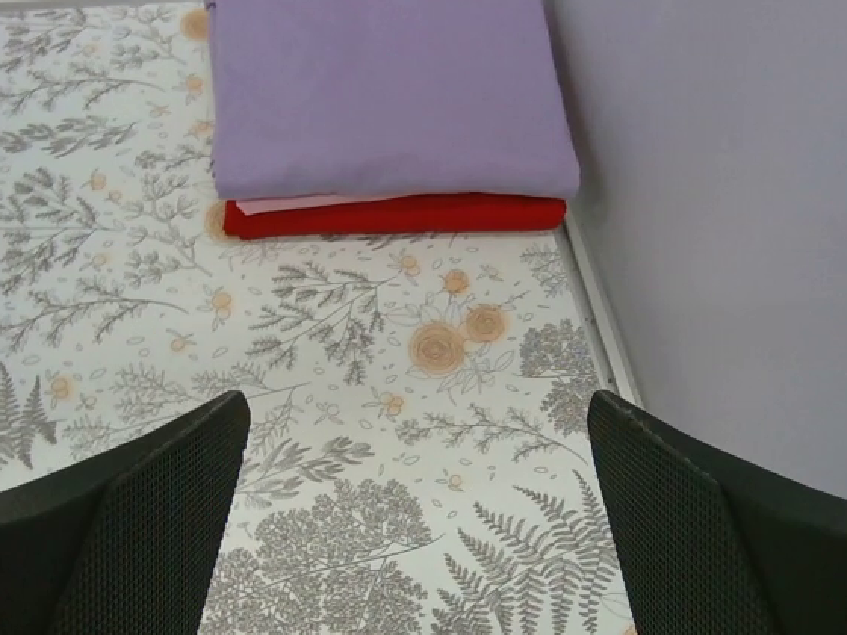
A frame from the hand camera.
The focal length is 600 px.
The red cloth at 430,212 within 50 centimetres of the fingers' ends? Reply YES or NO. YES.
